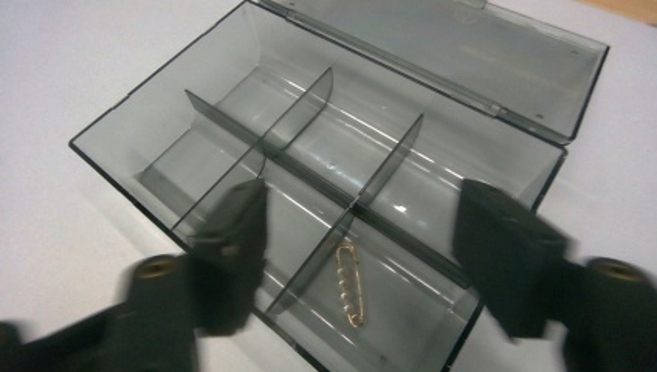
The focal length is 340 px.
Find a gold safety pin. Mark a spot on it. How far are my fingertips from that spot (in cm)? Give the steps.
Where the fingertips would meet: pixel (354, 205), depth ~ 11.2 cm
Gold safety pin: pixel (347, 281), depth ~ 15.9 cm
Ahead = object depth - fingertip depth = 15.9 - 11.2 = 4.7 cm
Right of the fingertips ~ 0.1 cm
Down from the fingertips ~ 3.9 cm
Distance = sqrt(ahead**2 + right**2 + down**2) = sqrt(4.7**2 + 0.1**2 + 3.9**2) = 6.1 cm
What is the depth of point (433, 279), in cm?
15.6
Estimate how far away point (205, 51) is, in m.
0.187
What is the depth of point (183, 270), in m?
0.065
